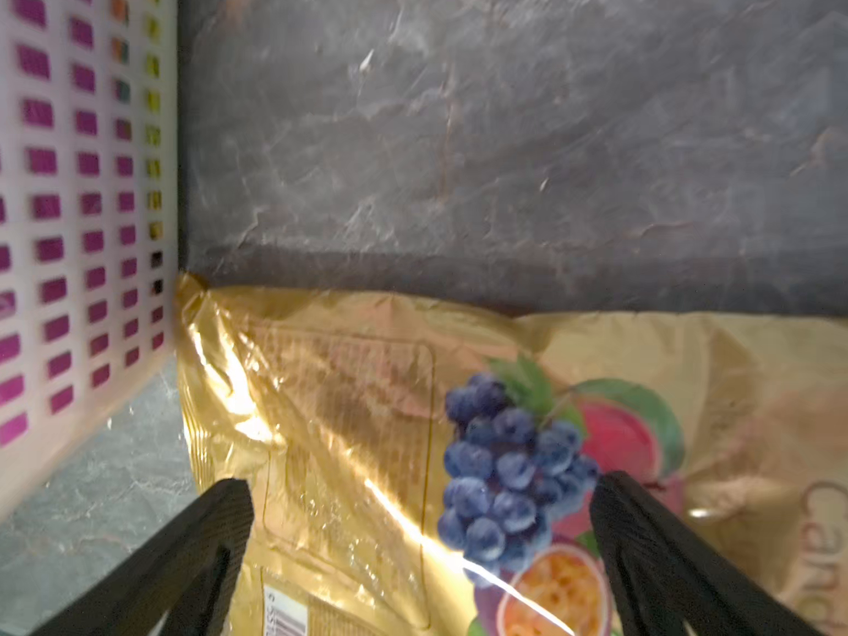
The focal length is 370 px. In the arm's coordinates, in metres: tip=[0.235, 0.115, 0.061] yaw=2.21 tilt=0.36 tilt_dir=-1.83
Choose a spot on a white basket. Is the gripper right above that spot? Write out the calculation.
White basket: pixel (38, 166)
Going straight down, the gripper lands at: (437, 461)
Gap right in the image ≈ -0.099 m
Gap up in the image ≈ 0.080 m
Image right, in the arm's axes = (cos(yaw), sin(yaw)) = (cos(2.21), sin(2.21)) = (-0.597, 0.803)
Image up, in the arm's axes = (-sin(yaw), cos(yaw)) = (-0.803, -0.597)
Move = gap right × image right + gap up × image up = -0.099 × (-0.597, 0.803) + 0.080 × (-0.803, -0.597) = (-0.005, -0.127) m
Target = tip + move = (0.235, 0.115) + (-0.005, -0.127) = (0.230, -0.012) m
Distance to move = √((-0.005)² + (-0.127)²) = 0.127 m
Lined up (within 0.02 m)? 0.127 ≥ 0.02, so no
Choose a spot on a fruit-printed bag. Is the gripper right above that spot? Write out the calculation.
Fruit-printed bag: pixel (419, 428)
Going straight down, the gripper lands at: (437, 461)
Gap right in the image ≈ -0.006 m
Gap up in the image ≈ 0.007 m
Image right, in the arm's axes = (cos(yaw), sin(yaw)) = (cos(2.21), sin(2.21)) = (-0.597, 0.803)
Image up, in the arm's axes = (-sin(yaw), cos(yaw)) = (-0.803, -0.597)
Move = gap right × image right + gap up × image up = -0.006 × (-0.597, 0.803) + 0.007 × (-0.803, -0.597) = (-0.002, -0.009) m
Target = tip + move = (0.235, 0.115) + (-0.002, -0.009) = (0.233, 0.106) m
Distance to move = √((-0.002)² + (-0.009)²) = 0.009 m
Lined up (within 0.02 m)? 0.009 < 0.02, so yes
